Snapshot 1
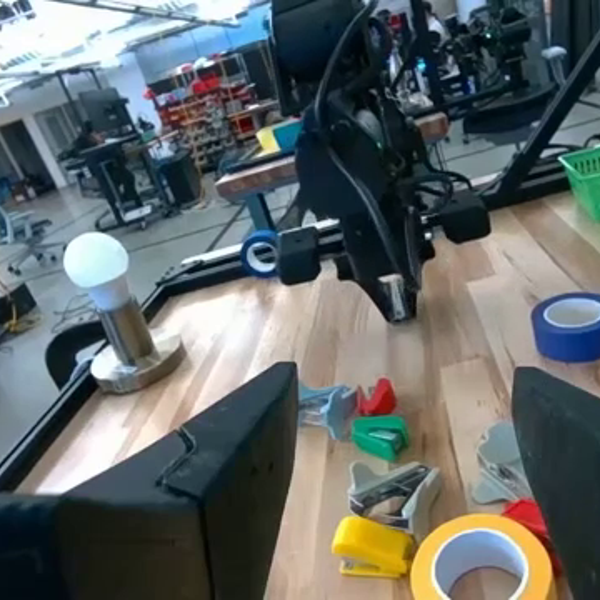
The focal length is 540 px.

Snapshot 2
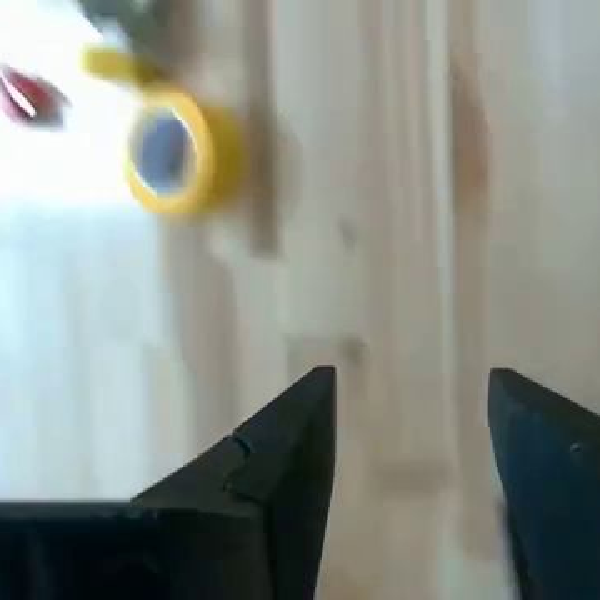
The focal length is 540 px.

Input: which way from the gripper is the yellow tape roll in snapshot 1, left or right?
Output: right
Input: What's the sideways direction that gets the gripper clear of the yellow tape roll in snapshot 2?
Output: right
